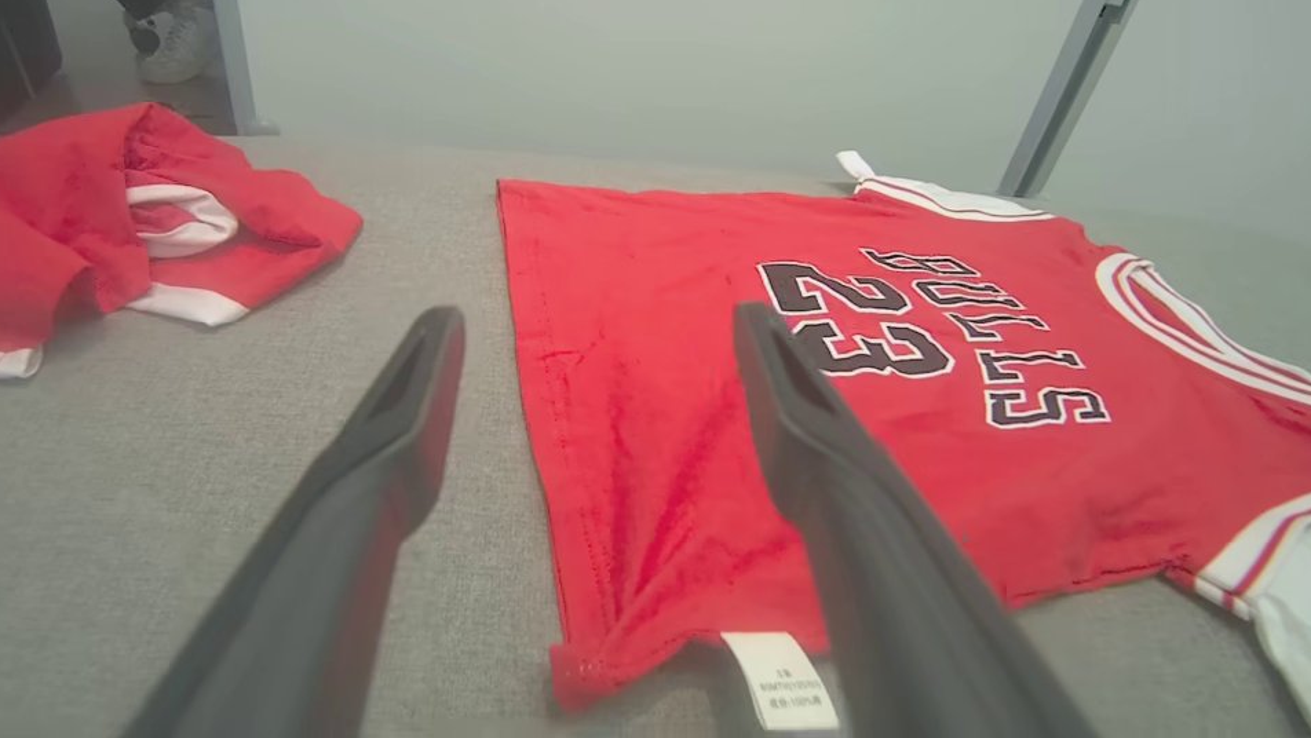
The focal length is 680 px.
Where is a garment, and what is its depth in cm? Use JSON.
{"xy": [110, 212], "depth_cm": 32.1}
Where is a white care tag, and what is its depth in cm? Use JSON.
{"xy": [791, 694], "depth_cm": 19.1}
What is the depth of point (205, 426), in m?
0.270
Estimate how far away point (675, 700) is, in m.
0.213
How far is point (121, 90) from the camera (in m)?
1.623
